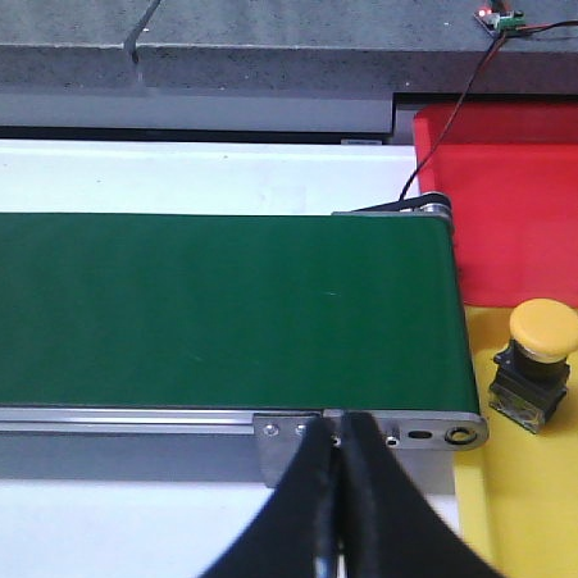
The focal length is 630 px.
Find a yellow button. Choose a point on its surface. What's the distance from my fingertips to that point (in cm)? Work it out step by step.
Where the fingertips would meet: pixel (352, 465), depth ≈ 11.7 cm
Yellow button: pixel (544, 326), depth ≈ 33.3 cm
Forward = object depth − fingertip depth = 33.3 − 11.7 = 21.6 cm
Right of the fingertips ≈ 10.6 cm
Down from the fingertips ≈ -1.4 cm
Straight-line distance = √(forward² + right² + down²) = √(21.6² + 10.6² + (-1.4)²) = 24.1 cm
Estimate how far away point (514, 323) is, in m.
0.337
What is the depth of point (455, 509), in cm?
34.4
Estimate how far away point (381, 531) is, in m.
0.075
